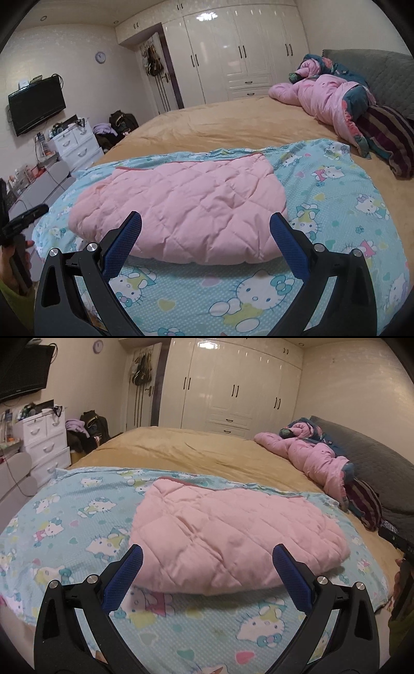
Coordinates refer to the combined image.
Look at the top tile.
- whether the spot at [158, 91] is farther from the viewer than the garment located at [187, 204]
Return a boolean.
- true
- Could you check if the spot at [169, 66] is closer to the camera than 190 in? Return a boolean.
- true
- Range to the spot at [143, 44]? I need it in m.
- 2.461 m
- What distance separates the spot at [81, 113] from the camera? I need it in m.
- 1.608 m
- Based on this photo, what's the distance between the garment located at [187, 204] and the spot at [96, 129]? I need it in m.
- 2.023 m
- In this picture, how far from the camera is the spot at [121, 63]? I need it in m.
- 2.278 m
